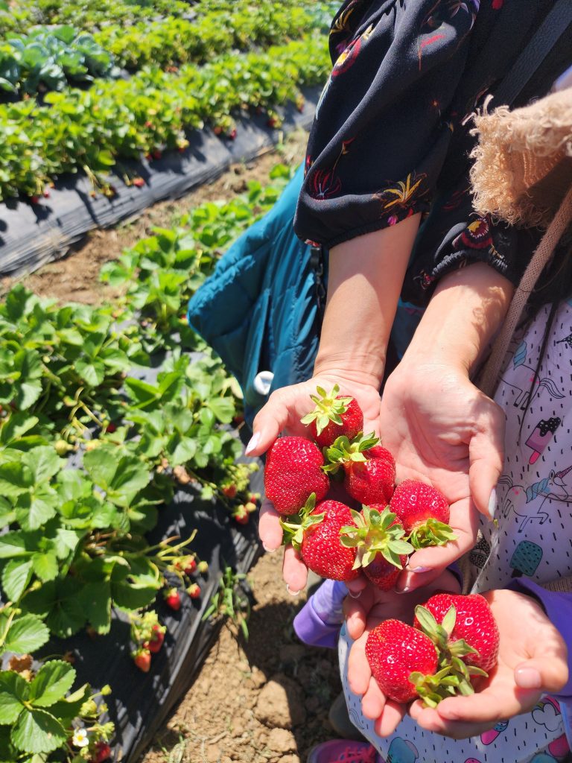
### Depth-wise, how much farther is pixel x=36, y=527 than pixel x=442, y=269?
~7.6 centimetres

### How far is pixel x=523, y=207 to the strawberry in hand at pixel x=293, y=474?
~18.8 centimetres

### What's the length of the vector from pixel x=460, y=647 to pixel x=442, y=269?
~20.6 centimetres

### Range to the strawberry in hand at pixel x=293, y=474?
~42.2 centimetres

### Where along the depth axis is pixel x=523, y=207, counting from the camera?
~38.0 centimetres

### the camera and pixel x=460, y=647 less than 20 centimetres apart?
no

